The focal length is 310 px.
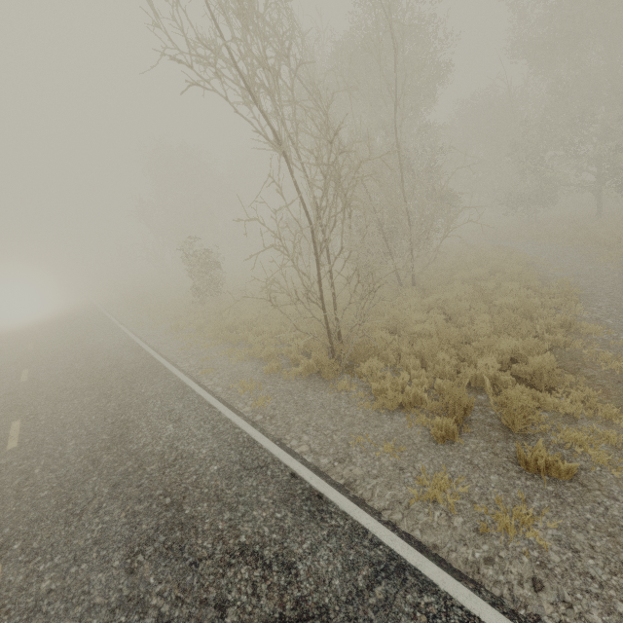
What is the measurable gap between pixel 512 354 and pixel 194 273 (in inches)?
614

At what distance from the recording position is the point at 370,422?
5.81m

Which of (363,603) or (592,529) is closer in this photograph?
(363,603)

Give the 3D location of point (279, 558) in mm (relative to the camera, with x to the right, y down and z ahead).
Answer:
(-359, 2802, 3537)

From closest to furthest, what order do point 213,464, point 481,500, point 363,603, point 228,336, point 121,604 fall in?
point 363,603, point 121,604, point 481,500, point 213,464, point 228,336

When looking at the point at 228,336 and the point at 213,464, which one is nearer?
the point at 213,464

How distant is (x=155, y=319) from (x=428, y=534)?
1596cm

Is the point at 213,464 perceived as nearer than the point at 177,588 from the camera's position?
No

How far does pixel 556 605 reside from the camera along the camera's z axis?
2898mm

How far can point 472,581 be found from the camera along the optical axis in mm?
3148

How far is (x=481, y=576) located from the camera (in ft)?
10.5

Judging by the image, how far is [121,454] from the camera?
577 cm

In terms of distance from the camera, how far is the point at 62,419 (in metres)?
7.39

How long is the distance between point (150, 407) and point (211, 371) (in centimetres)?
201

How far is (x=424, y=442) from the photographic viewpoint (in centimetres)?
512

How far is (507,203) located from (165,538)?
28193 mm

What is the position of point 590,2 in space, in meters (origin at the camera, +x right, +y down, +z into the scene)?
(15.72, -17.43, 17.56)

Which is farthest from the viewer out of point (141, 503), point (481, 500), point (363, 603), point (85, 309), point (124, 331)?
point (85, 309)

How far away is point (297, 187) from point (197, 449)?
5514 mm

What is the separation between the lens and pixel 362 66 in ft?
56.9

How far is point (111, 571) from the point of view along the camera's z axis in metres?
3.66

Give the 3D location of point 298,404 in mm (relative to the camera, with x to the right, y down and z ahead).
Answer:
(-287, 2027, 6793)
